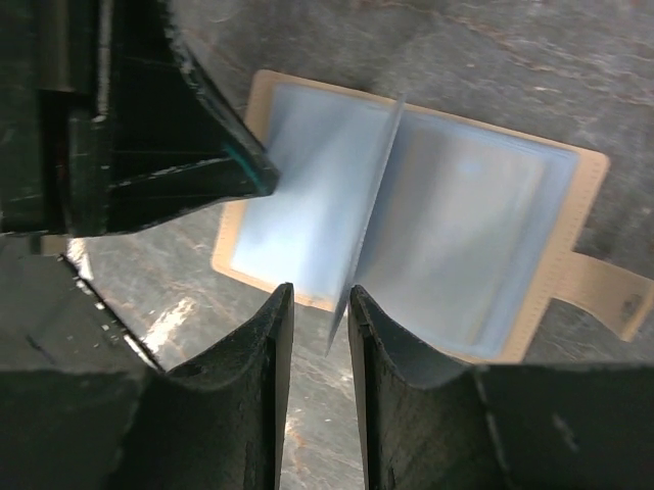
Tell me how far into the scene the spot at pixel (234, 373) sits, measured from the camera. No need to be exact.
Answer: 3 in
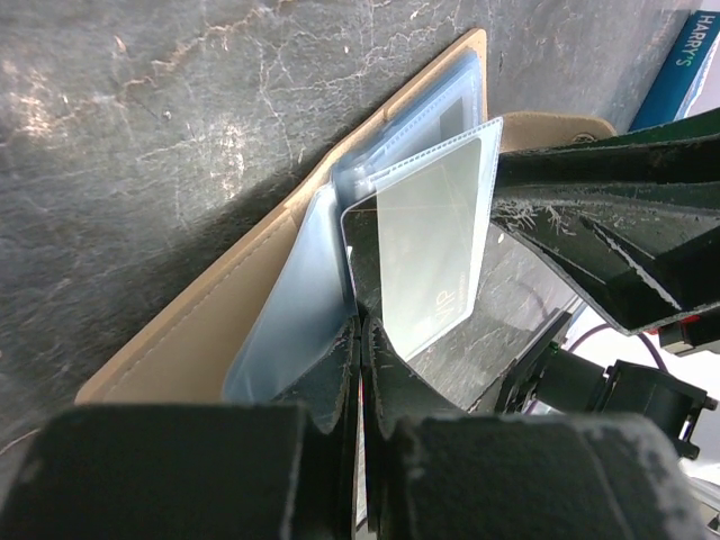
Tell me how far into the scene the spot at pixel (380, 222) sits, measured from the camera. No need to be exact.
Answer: 5 in
